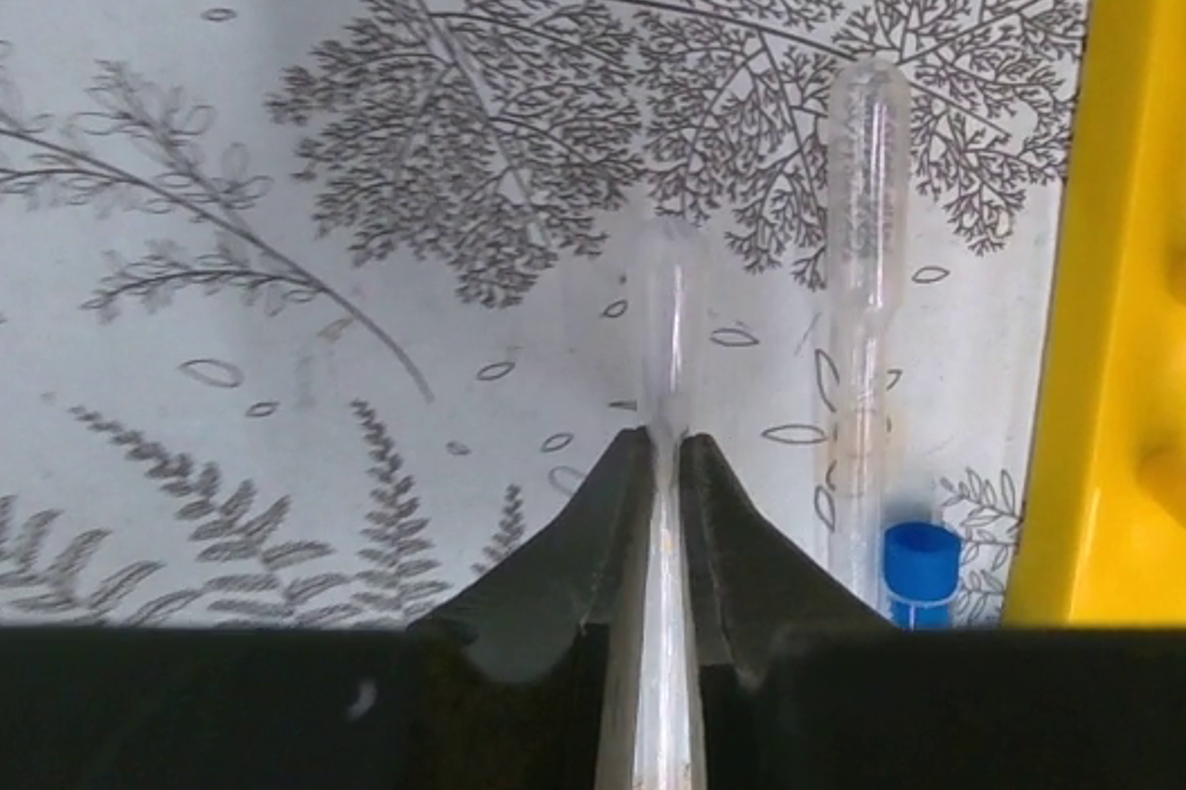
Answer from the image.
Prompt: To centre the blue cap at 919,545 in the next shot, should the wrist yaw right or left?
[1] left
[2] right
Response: [2]

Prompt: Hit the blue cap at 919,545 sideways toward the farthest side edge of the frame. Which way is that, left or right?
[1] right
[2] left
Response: [2]

